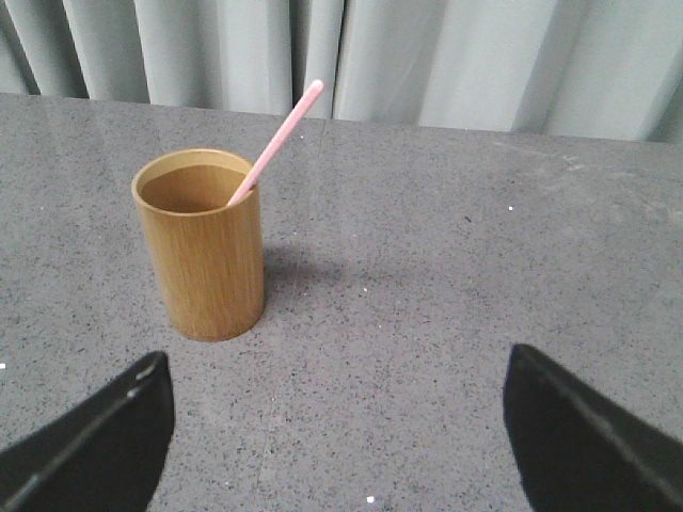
1. If the image were cropped to keep only x < width / 2, would the bamboo holder at (205, 244) be cut out? Return JSON.
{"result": "no"}
2. After spinning the image half a turn, is the bamboo holder at (205, 244) on the right-hand side? Return JSON.
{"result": "yes"}
